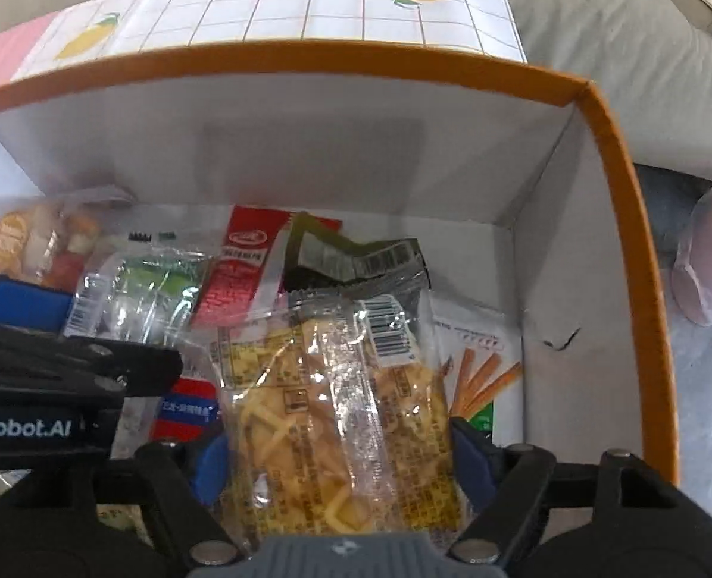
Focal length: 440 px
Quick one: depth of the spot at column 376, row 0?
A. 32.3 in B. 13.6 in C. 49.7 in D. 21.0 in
B
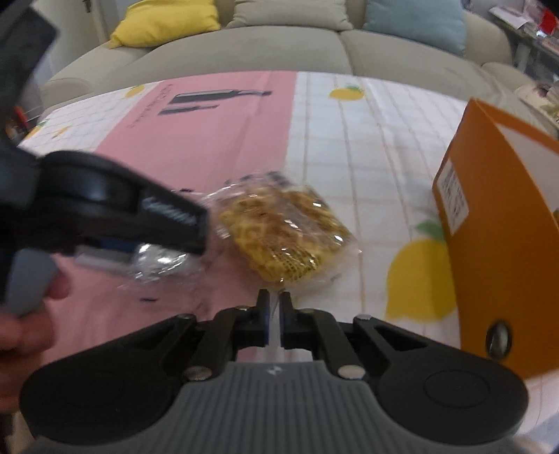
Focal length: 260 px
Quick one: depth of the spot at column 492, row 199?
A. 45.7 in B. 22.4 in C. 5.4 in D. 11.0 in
C
